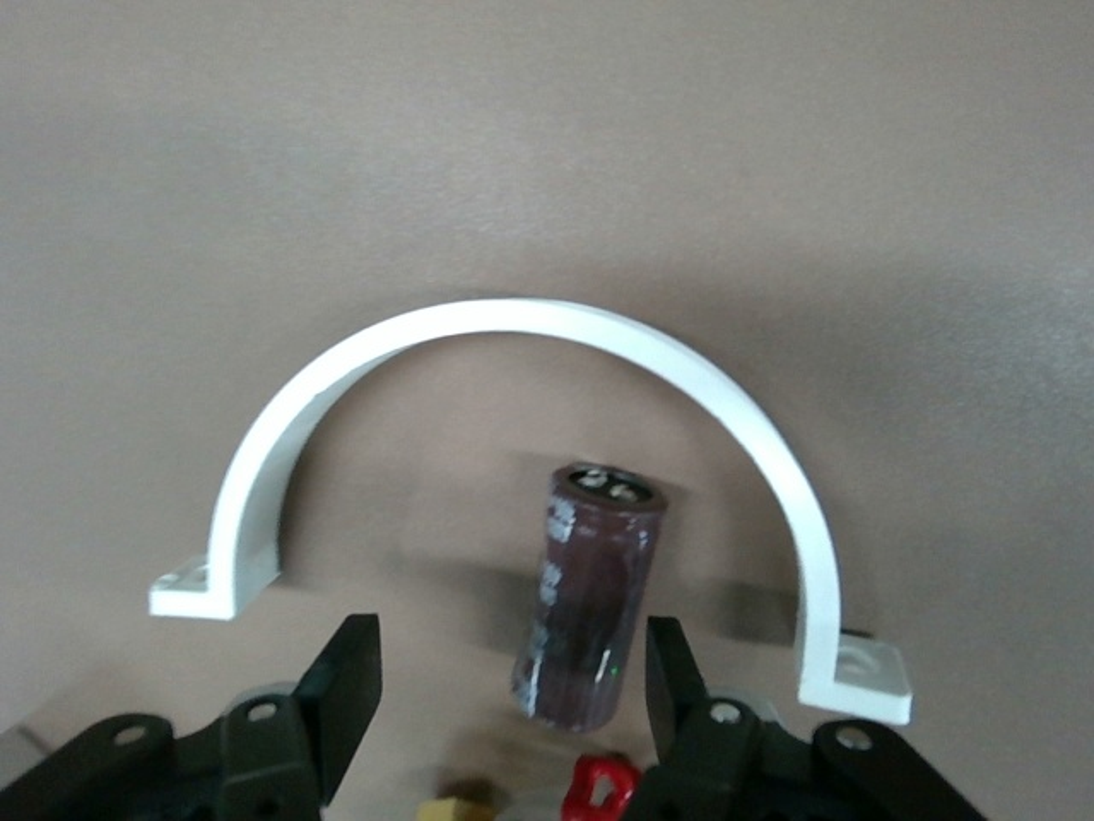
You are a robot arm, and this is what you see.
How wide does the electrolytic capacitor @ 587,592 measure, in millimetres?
24mm.
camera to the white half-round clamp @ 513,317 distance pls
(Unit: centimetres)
15.1cm.
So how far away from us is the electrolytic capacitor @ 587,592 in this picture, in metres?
0.155m.
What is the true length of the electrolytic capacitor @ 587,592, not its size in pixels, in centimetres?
6.6cm.
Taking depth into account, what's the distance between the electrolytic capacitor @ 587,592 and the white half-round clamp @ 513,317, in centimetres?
6.6cm.
